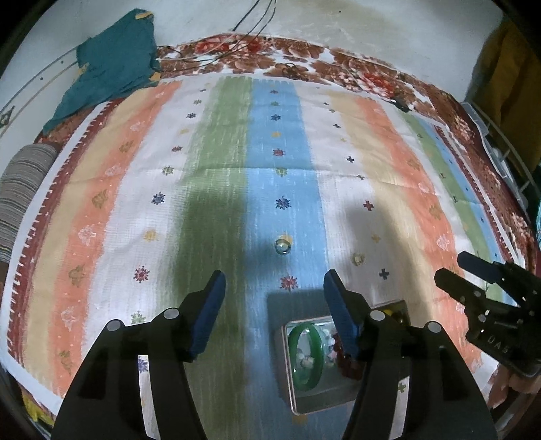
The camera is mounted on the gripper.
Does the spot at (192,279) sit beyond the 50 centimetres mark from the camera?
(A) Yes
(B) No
(B)
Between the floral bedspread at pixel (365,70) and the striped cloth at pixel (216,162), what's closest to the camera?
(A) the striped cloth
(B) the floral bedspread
(A)
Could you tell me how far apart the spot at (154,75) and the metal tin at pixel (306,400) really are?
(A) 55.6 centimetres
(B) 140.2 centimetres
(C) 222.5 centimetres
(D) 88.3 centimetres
(D)
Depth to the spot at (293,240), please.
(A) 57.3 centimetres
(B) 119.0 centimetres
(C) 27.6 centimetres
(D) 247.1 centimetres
(C)
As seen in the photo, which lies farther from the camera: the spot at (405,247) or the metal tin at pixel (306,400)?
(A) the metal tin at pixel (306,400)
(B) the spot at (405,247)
(B)
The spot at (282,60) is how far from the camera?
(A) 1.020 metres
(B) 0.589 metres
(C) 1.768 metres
(B)
